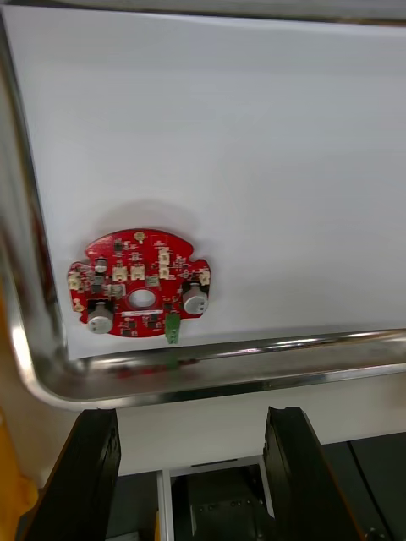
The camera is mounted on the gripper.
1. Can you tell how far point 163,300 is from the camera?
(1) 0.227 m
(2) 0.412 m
(1)
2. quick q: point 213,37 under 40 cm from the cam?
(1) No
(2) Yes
(2)
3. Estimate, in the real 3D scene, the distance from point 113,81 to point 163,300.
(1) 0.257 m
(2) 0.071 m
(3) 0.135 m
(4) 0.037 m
(3)
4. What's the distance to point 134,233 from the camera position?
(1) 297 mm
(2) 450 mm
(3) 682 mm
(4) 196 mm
(4)
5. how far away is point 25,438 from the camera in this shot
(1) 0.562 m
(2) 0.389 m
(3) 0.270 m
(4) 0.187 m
(3)
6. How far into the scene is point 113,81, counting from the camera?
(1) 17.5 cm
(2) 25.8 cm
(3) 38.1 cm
(1)
